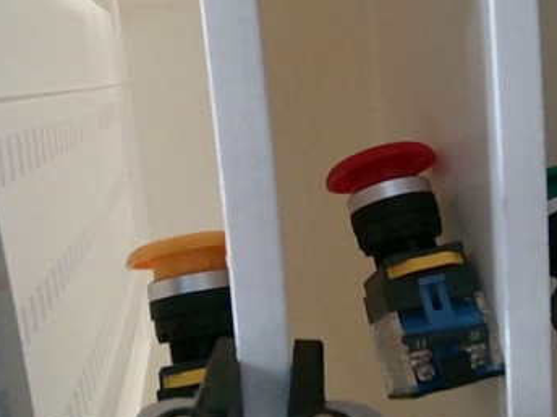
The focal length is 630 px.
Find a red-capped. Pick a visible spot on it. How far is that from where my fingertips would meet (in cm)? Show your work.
Where the fingertips would meet: at (268, 398), depth ≈ 16.4 cm
Red-capped: at (369, 167), depth ≈ 20.6 cm
Forward = object depth − fingertip depth = 20.6 − 16.4 = 4.2 cm
Right of the fingertips ≈ 3.1 cm
Down from the fingertips ≈ -6.1 cm
Total distance = √(forward² + right² + down²) = √(4.2² + 3.1² + (-6.1)²) = 8.0 cm
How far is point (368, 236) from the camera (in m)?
0.20
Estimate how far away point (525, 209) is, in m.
0.15
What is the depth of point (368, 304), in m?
0.21
